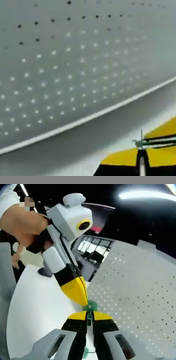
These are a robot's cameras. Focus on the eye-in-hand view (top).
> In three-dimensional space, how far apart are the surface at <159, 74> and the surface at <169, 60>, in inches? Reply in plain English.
The estimated distance from the surface at <169, 60> to the surface at <159, 74> is 2.1 inches.
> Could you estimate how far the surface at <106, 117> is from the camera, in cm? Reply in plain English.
The estimated depth of the surface at <106, 117> from the camera is 37.9 centimeters.
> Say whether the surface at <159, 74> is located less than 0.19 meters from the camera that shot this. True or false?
false
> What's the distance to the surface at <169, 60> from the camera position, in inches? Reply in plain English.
The surface at <169, 60> sits 16.9 inches from the camera.
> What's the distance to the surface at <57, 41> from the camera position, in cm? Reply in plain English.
The surface at <57, 41> has a depth from the camera of 24.1 centimeters.
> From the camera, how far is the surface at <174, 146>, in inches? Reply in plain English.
From where the picture was taken, the surface at <174, 146> is about 4.3 inches away.
